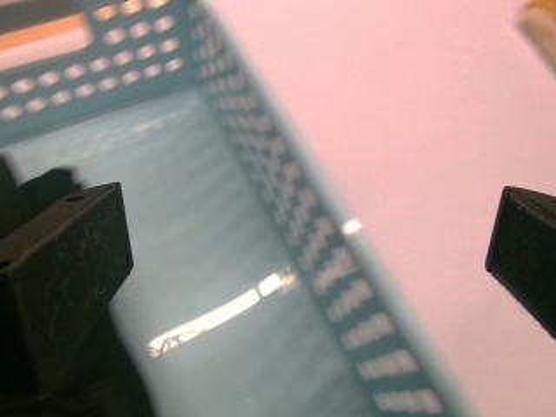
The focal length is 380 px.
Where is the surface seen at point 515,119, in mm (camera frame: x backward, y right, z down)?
(-289, 185, -70)

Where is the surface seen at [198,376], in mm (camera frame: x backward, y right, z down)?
(-192, -40, 85)

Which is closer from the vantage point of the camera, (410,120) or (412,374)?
(412,374)

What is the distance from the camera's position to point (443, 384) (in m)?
0.126

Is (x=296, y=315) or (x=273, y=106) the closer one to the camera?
(x=273, y=106)

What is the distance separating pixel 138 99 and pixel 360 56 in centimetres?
17.7

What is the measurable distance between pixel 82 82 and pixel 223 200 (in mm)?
117

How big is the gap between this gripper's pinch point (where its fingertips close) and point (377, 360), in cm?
8.8

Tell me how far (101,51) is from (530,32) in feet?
1.168

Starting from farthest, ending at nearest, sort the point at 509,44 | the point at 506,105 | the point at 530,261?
the point at 509,44 > the point at 506,105 > the point at 530,261

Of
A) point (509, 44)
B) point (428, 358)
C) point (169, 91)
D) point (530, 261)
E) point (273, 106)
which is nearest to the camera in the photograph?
point (530, 261)

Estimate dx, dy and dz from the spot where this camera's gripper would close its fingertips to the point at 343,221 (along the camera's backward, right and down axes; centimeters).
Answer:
(-3.9, 1.4, 0.3)

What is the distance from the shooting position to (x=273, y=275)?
21.9 cm

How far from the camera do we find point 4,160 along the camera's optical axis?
20.5 centimetres

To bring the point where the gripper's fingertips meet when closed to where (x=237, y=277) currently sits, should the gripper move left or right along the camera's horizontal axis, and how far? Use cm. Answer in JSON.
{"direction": "left", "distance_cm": 3.5}

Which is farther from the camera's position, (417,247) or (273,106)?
(417,247)

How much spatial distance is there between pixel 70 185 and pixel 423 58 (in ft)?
0.920

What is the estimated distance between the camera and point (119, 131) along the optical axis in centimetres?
25.5

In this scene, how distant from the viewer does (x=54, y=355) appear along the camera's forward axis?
64 millimetres

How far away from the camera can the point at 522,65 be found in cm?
31.6

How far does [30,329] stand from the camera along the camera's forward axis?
5.8cm

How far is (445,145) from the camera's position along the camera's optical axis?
27.3cm

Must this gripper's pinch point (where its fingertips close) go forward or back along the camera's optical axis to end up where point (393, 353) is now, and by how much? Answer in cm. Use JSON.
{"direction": "forward", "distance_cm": 3.6}

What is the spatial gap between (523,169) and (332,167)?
0.464ft

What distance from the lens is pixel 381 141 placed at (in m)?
0.270

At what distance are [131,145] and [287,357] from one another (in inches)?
6.54

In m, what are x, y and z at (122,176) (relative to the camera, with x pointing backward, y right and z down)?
(-0.240, -0.098, -0.020)
